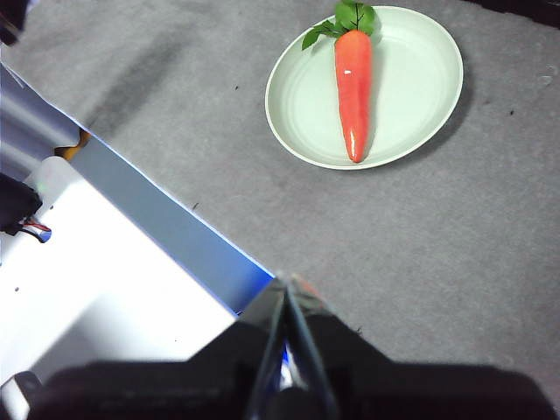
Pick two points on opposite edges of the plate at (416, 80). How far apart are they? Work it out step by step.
Real size: about 19.5 cm
Edges: (268, 123), (461, 57)
Size in the image = sqrt((461 - 268)^2 + (123 - 57)^2) = 204 px
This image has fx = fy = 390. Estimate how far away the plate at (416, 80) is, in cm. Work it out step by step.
Depth = focal length * real size / size in the image = 390 * 19.5 / 204 = 37.3 cm
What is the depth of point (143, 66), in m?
0.544
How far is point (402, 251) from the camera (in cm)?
35.0
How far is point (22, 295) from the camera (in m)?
0.466
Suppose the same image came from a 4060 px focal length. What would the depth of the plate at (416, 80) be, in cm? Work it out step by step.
Depth = focal length * real size / size in the image = 4060 * 19.5 / 204 = 388.1 cm
